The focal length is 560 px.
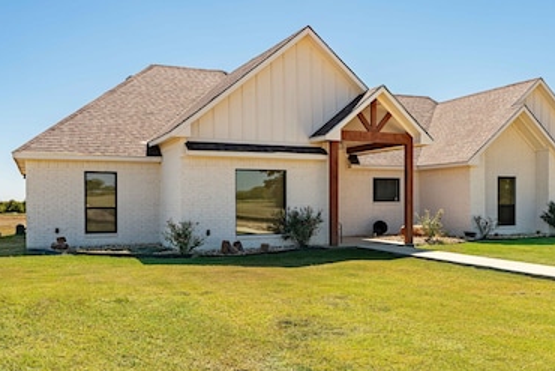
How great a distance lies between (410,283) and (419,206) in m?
14.7

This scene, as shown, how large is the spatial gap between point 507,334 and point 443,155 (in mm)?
17699

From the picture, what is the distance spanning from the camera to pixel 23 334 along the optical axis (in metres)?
7.16

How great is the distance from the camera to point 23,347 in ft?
21.5

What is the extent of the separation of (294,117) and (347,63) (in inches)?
106

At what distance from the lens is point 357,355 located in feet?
19.7

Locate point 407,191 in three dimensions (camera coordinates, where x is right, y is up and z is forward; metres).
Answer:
(4.47, -0.21, 18.80)

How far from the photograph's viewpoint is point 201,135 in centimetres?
1786

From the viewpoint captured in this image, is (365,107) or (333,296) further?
(365,107)

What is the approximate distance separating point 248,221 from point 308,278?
686 centimetres

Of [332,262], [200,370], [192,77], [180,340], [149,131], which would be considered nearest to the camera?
[200,370]

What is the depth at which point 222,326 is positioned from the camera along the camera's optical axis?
7410mm

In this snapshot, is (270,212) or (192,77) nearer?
(270,212)

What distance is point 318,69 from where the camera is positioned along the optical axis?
19403mm

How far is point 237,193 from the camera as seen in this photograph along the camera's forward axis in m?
18.3

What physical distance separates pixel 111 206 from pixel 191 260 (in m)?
5.45

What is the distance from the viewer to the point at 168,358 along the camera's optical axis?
610 centimetres

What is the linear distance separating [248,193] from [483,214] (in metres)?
10.3

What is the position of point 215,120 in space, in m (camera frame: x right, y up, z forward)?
(-1.92, 2.02, 18.03)

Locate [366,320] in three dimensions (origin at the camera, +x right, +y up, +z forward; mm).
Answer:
(1256, -1893, 7637)

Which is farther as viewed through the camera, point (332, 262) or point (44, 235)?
point (44, 235)

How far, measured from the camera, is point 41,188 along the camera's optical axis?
62.4ft

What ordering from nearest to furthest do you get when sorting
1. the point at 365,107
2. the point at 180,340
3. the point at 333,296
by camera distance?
the point at 180,340 < the point at 333,296 < the point at 365,107
